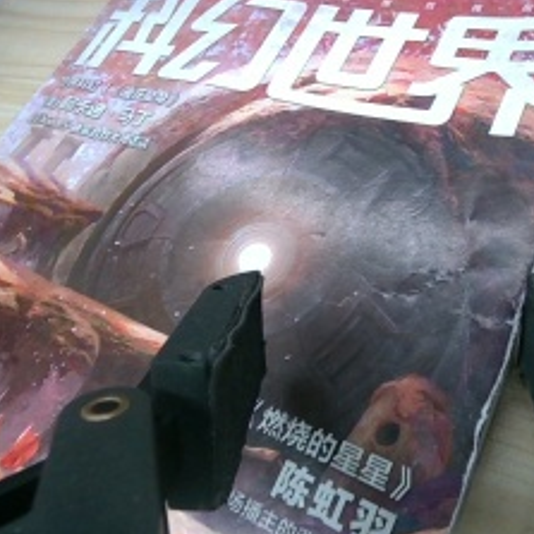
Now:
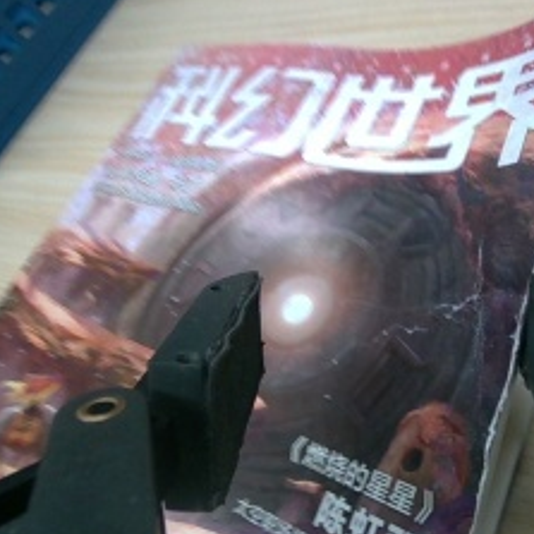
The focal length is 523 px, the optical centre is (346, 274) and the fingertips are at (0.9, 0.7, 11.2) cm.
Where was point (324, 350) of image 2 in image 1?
[285, 306]
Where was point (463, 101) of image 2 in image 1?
[450, 51]
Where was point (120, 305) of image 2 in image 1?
[56, 248]
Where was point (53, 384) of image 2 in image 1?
out of view
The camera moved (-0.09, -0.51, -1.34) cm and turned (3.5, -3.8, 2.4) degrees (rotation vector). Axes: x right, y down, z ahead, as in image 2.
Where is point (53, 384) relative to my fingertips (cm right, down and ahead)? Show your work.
Match in image 1: out of view, so can't triangulate
Estimated depth ~ 16.7 cm
Right of the camera = (x - centre x) * depth / focal length = (53 - 346) * 16.7 / 523 = -9.4 cm
Down from the camera = (y - centre y) * depth / focal length = (384 - 274) * 16.7 / 523 = 3.5 cm
Offset = (right, down, depth) - fingertips = (-9.4, 3.5, 16.7) - (0.9, 0.7, 11.2) = (-10.3, 2.8, 5.5) cm
Between the fingers? no
